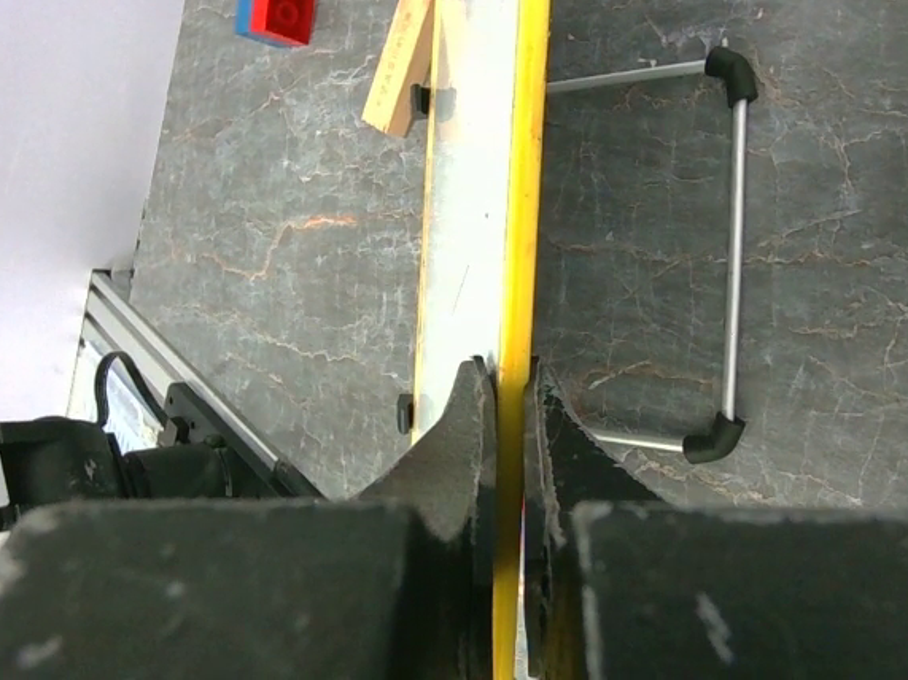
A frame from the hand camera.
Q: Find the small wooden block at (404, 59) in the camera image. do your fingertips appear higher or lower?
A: lower
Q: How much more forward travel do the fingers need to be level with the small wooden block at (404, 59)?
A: ~9.7 in
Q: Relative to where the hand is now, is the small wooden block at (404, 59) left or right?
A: left
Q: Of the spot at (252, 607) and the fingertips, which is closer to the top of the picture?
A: the fingertips
